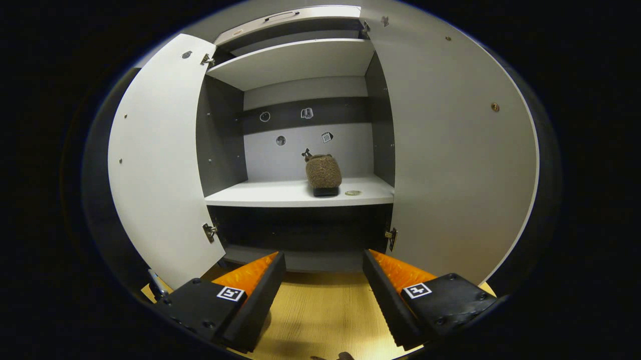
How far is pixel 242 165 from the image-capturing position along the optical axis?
55.7cm

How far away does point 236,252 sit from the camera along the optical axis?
1.224 ft

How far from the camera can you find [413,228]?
0.216m

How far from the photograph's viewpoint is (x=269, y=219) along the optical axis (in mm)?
603

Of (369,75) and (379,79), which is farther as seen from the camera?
(369,75)

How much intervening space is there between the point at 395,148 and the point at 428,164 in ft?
0.337

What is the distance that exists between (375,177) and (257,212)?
0.479 m

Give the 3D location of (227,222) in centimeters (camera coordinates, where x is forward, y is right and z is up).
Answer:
(43.1, -30.1, -13.9)

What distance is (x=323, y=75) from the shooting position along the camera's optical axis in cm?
47.2

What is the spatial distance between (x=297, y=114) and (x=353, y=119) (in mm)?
201

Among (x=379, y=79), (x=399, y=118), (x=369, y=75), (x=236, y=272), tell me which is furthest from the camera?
(x=369, y=75)

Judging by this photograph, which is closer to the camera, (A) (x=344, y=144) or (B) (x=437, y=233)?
(B) (x=437, y=233)

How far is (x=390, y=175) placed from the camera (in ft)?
1.230

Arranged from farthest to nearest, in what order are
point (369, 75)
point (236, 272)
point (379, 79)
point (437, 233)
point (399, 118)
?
point (369, 75) → point (379, 79) → point (399, 118) → point (437, 233) → point (236, 272)

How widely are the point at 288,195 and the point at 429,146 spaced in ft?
0.990

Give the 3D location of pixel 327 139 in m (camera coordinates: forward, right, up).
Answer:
(0.537, 0.019, 0.178)

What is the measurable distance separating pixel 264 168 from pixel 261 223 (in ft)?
0.794

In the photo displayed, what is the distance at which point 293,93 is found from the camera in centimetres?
50.7

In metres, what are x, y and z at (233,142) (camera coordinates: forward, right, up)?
(0.498, -0.320, 0.171)

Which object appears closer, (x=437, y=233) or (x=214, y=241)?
(x=437, y=233)

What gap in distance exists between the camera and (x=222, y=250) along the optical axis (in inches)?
14.33

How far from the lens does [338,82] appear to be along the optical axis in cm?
48.4

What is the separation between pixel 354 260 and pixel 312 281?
6.68 inches
